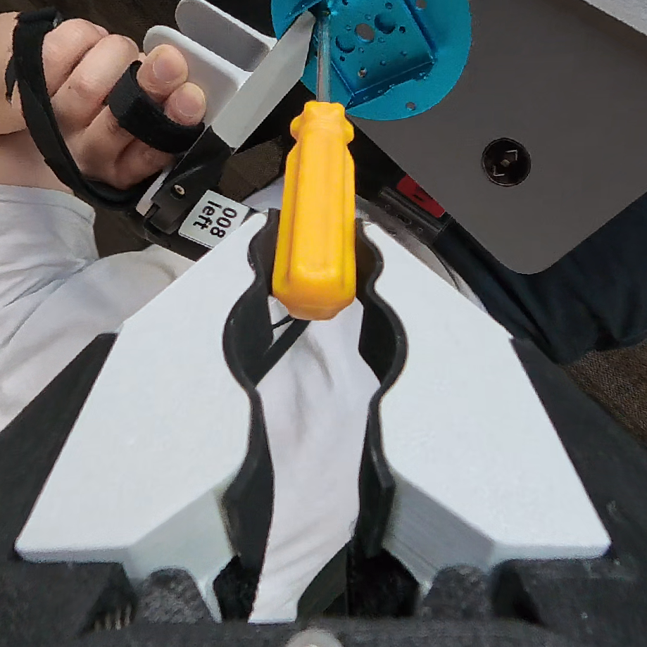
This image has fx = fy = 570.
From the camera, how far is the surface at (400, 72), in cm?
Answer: ~21.0 cm
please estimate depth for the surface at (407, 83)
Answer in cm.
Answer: ~21.5 cm
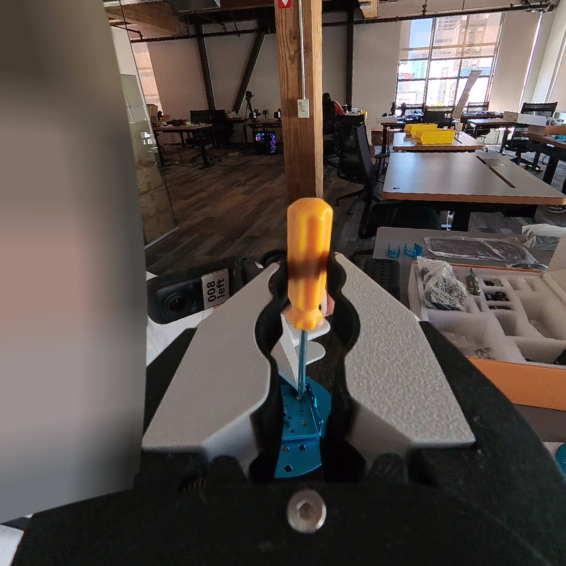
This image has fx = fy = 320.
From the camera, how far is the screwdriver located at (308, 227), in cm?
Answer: ~12.5 cm
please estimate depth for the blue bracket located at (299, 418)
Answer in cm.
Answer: ~20.0 cm
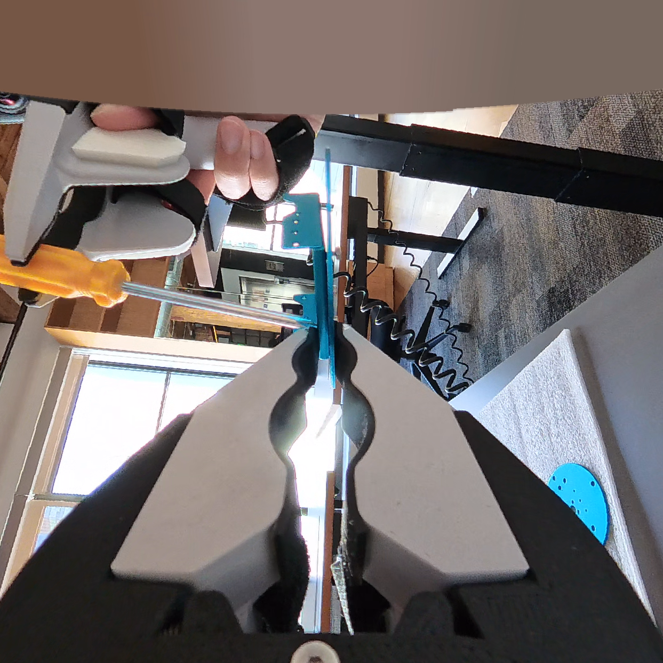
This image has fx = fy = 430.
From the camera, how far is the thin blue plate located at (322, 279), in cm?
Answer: ~13.5 cm
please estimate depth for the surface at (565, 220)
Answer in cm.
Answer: ~160.8 cm
